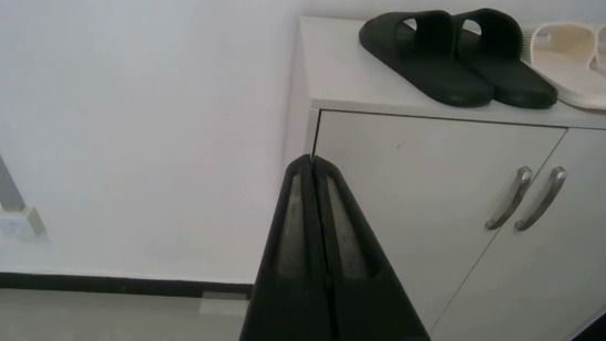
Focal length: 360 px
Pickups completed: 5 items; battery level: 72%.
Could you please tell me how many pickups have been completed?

5 items have been picked up so far.

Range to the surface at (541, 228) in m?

0.509

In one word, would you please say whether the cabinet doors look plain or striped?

Plain

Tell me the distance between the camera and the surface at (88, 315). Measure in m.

0.960

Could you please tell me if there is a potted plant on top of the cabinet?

No, there is no potted plant on top of the cabinet.

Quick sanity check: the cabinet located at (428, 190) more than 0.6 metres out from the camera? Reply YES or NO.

NO

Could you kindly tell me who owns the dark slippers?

I can't tell from the photo.

